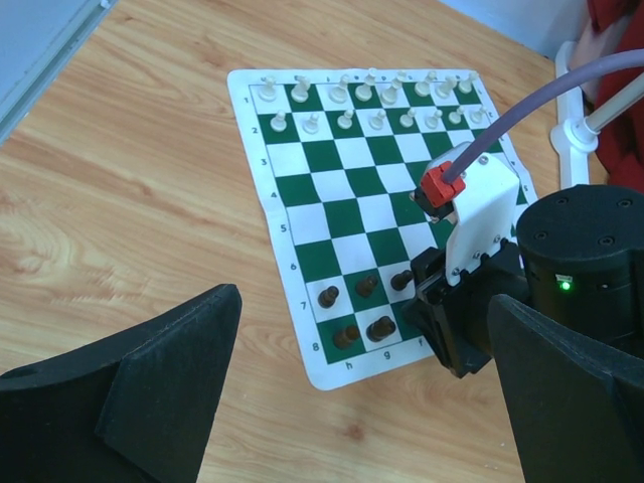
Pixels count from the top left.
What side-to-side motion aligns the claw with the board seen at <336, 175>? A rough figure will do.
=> 32 millimetres to the left
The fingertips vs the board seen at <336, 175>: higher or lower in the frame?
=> lower
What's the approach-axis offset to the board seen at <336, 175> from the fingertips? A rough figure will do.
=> 258 millimetres
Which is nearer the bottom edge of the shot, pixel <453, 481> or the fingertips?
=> pixel <453, 481>
